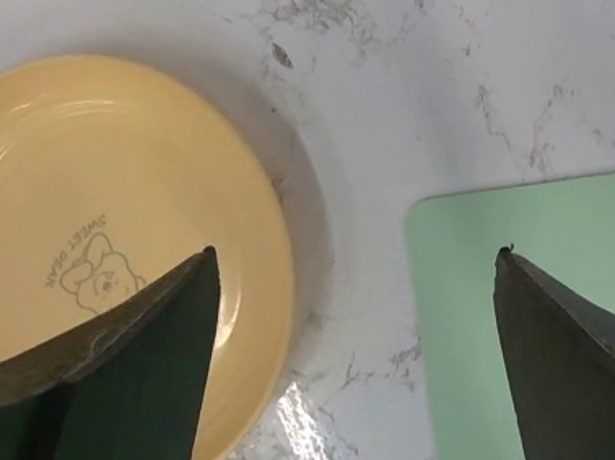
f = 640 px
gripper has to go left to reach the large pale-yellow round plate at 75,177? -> yep
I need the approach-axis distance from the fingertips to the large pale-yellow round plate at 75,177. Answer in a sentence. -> For the fingertips to be even with the large pale-yellow round plate at 75,177, the arm must advance 11.3 centimeters.
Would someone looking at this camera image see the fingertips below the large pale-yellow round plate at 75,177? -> Yep.
